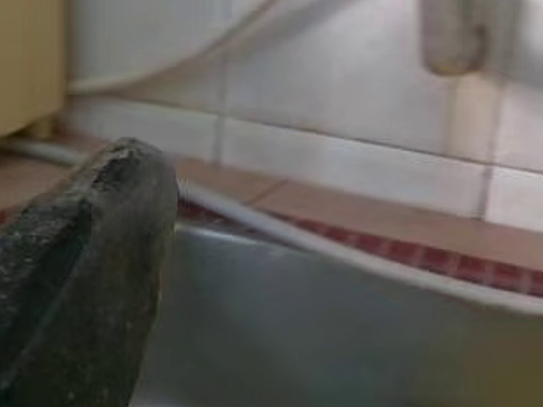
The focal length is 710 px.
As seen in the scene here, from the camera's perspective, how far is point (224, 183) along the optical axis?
1.587ft

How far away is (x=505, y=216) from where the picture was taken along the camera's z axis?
17.30 inches

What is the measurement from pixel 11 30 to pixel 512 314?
0.35 metres

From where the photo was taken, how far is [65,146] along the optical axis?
1.710 ft

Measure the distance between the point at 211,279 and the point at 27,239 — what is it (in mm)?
362

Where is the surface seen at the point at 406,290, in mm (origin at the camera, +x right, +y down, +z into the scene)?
(73, 46, 379)

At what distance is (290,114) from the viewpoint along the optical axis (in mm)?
486

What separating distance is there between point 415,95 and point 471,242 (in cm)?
10.3

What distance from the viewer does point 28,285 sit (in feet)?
0.22

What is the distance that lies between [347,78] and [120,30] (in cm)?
17.7

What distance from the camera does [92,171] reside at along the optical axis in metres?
0.09

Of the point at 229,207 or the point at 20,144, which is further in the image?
the point at 20,144

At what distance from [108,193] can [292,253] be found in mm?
326

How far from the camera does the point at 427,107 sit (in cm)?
44.4

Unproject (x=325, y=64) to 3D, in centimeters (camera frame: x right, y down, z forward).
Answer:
(3.7, -9.4, 46.5)

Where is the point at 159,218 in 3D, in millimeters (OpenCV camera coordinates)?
(-14, 2, 95)

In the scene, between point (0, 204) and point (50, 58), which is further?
point (50, 58)

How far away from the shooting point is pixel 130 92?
0.53m

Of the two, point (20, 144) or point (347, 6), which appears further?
point (20, 144)

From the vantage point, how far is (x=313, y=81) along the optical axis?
0.47 m

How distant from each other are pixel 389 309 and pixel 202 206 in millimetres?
129
